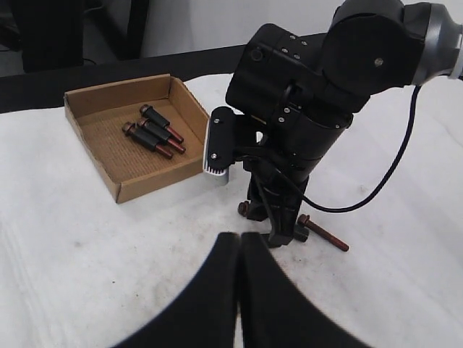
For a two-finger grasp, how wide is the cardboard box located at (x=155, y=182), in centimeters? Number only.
16.9

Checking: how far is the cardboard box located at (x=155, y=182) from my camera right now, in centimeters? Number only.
42.3

